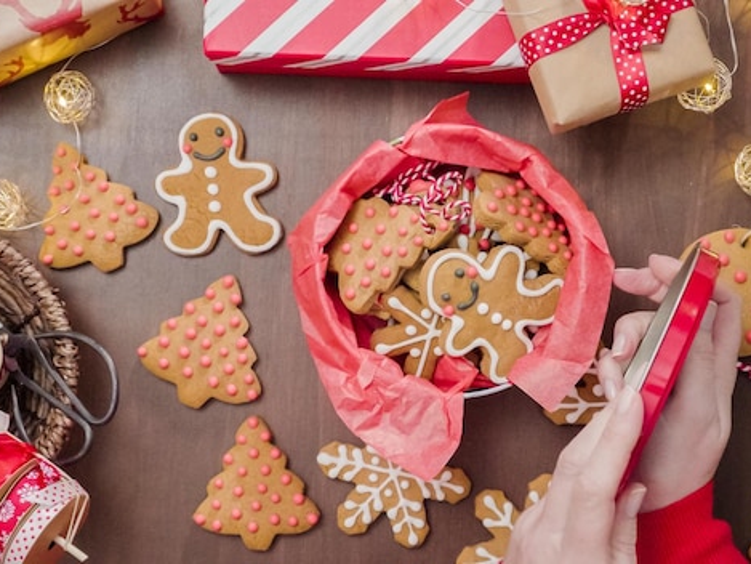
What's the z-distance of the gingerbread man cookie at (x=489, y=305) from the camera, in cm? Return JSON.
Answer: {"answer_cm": 89.8}
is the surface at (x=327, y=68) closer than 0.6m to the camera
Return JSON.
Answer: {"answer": false}
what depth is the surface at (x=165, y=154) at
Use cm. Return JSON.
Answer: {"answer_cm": 97.1}
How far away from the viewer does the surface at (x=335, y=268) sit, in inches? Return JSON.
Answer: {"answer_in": 35.8}
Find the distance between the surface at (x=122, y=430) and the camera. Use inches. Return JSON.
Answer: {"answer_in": 38.0}
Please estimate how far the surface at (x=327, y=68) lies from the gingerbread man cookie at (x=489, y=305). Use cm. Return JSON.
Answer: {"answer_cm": 19.2}
